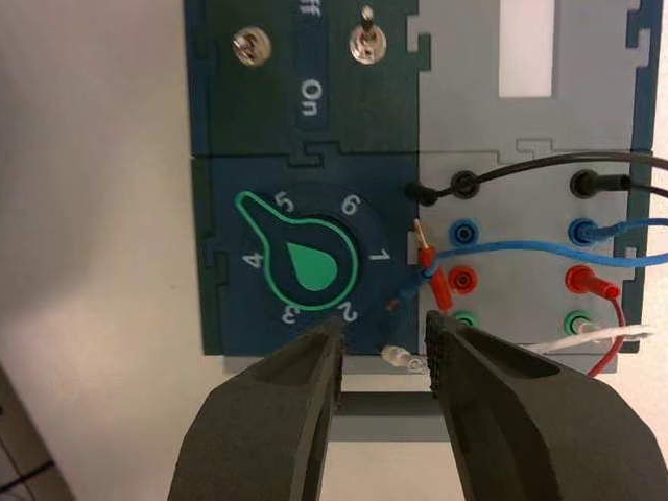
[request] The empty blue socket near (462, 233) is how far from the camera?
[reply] Approximately 20.9 cm.
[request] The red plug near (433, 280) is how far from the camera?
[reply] Approximately 20.7 cm.
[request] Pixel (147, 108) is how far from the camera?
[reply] Approximately 30.5 cm.
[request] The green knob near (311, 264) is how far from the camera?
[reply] Approximately 19.7 cm.
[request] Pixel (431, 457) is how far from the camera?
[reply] Approximately 31.8 cm.
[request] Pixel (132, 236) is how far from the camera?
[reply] Approximately 31.8 cm.
